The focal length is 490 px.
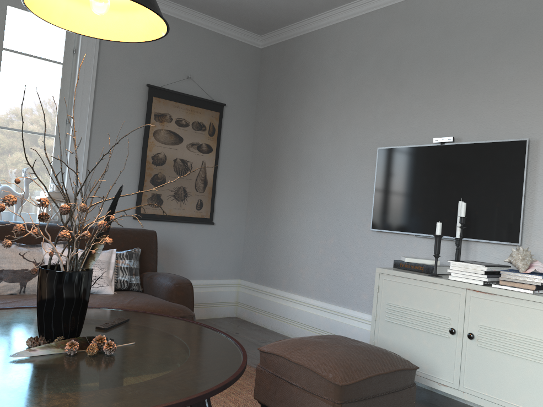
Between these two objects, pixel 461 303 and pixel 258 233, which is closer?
pixel 461 303

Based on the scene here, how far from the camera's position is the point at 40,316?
5.47ft

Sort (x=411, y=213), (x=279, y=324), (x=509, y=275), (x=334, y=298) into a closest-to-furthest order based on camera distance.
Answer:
(x=509, y=275)
(x=411, y=213)
(x=334, y=298)
(x=279, y=324)

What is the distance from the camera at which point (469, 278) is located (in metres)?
2.50

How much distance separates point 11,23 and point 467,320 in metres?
3.56

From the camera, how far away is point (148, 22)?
1924 mm

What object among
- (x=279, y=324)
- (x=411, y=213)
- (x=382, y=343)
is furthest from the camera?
(x=279, y=324)

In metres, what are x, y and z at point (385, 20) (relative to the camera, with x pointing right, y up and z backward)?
(0.85, 1.38, -3.68)

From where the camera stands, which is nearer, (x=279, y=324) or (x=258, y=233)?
(x=279, y=324)

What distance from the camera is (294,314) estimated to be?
411 centimetres

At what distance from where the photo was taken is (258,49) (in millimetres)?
4836

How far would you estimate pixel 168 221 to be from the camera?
4.24 m

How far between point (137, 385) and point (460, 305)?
1.72 metres

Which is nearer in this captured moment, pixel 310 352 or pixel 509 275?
pixel 310 352

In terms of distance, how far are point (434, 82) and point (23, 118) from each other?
2926mm

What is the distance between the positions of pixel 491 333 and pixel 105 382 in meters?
1.79

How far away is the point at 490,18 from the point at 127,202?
9.75ft

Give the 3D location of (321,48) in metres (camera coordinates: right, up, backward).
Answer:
(0.43, 1.33, -4.19)

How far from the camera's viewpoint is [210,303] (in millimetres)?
4550

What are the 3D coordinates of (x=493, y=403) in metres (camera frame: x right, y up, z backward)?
(1.05, -0.94, -2.31)

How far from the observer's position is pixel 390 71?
360cm

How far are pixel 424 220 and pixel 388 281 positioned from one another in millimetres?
621

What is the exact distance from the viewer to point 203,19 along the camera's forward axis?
4.38 meters
